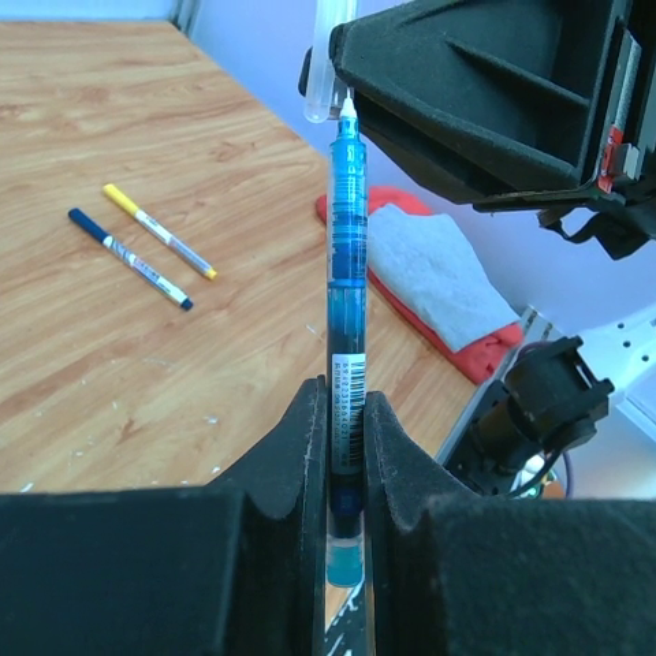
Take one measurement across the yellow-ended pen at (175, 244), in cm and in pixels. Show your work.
Physical span ≈ 14.4 cm
Opposite edges: (104, 186), (215, 277)
Apparent span = √((215 - 104)² + (277 - 186)²) = 144 px
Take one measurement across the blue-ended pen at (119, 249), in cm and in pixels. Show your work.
Physical span ≈ 14.3 cm
Opposite edges: (70, 211), (191, 306)
Apparent span = √((191 - 70)² + (306 - 211)²) = 154 px
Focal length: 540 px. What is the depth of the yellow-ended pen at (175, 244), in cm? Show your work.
Depth = focal length × physical span / apparent span = 540 × 14.4 / 144 = 54.0 cm
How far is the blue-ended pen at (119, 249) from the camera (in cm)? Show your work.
Depth = focal length × physical span / apparent span = 540 × 14.3 / 154 = 50.1 cm
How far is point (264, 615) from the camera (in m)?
0.04
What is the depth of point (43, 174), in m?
0.51
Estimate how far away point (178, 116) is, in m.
0.68
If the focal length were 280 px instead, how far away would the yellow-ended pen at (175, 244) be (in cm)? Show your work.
Depth = focal length × physical span / apparent span = 280 × 14.4 / 144 = 28.0 cm
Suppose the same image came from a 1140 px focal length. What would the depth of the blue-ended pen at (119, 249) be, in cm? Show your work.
Depth = focal length × physical span / apparent span = 1140 × 14.3 / 154 = 105.9 cm
